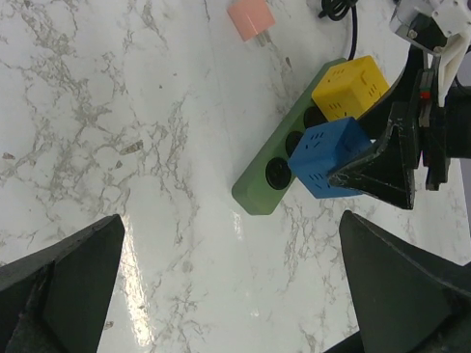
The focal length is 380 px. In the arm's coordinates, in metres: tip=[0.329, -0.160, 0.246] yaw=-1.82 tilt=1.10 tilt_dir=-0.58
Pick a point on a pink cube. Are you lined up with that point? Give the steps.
Pink cube: at (251, 15)
Going straight down, the gripper lands at: (96, 225)
Offset right in the picture ≈ 0.153 m
Offset up in the picture ≈ 0.233 m
Picture right, in the arm's axes = (cos(yaw), sin(yaw)) = (cos(-1.82), sin(-1.82)) = (-0.247, -0.969)
Picture up, in the arm's axes = (-sin(yaw), cos(yaw)) = (0.969, -0.247)
Move = offset right × picture right + offset up × picture up = 0.153 × (-0.247, -0.969) + 0.233 × (0.969, -0.247) = (0.188, -0.206) m
New position = tip + move = (0.329, -0.160) + (0.188, -0.206) = (0.517, -0.366) m
Length of the move = √(0.188² + (-0.206)²) = 0.279 m
Lined up (within 0.02 m)? 0.279 ≥ 0.02, so no
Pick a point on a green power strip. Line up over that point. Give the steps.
Green power strip: at (260, 189)
Going straight down, the gripper lands at: (96, 225)
Offset right in the picture ≈ 0.166 m
Offset up in the picture ≈ 0.037 m
Picture right, in the arm's axes = (cos(yaw), sin(yaw)) = (cos(-1.82), sin(-1.82)) = (-0.247, -0.969)
Picture up, in the arm's axes = (-sin(yaw), cos(yaw)) = (0.969, -0.247)
Move = offset right × picture right + offset up × picture up = 0.166 × (-0.247, -0.969) + 0.037 × (0.969, -0.247) = (-0.005, -0.170) m
New position = tip + move = (0.329, -0.160) + (-0.005, -0.170) = (0.324, -0.330) m
Length of the move = √((-0.005)² + (-0.170)²) = 0.170 m
Lined up to begin with (within 0.02 m)? 0.170 ≥ 0.02, so no
